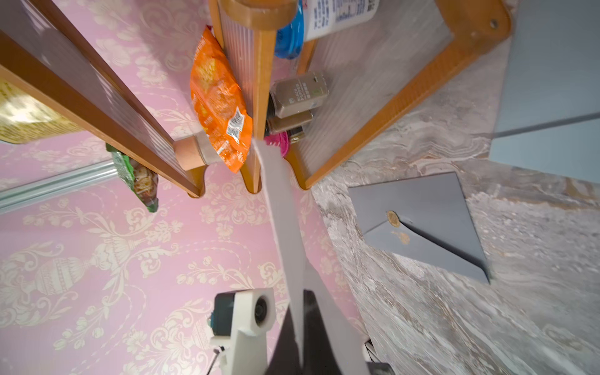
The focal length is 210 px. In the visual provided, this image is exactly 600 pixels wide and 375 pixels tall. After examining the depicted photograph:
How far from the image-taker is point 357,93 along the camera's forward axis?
29.4 cm

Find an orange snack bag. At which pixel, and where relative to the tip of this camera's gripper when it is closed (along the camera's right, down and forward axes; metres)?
[217, 104], offset (-0.104, -0.143, 0.168)

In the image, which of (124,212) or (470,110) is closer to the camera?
(470,110)

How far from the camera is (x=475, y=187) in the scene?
0.19m

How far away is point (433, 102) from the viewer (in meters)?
0.20

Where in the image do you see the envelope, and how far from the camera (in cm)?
(422,207), 25.6 cm

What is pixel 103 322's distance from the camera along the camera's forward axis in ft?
1.73

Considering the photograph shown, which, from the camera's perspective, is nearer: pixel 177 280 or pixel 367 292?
pixel 367 292

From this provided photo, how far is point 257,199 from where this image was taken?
0.66 metres

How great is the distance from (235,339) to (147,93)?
0.46 meters

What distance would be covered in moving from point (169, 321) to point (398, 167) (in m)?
0.66

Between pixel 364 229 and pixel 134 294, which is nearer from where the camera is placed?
pixel 364 229

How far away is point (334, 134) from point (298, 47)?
8.15 inches

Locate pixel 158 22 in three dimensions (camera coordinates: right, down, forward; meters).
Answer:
(-0.209, -0.222, 0.309)

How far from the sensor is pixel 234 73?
0.817 feet

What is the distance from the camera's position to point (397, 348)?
1.480 ft

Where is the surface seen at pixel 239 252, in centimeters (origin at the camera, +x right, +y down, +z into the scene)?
(-18.1, 19.0, 62.6)

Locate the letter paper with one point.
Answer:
(280, 201)

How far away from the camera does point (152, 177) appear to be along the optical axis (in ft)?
0.99

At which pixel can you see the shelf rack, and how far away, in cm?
(259, 81), 14.4 cm

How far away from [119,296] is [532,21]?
825mm
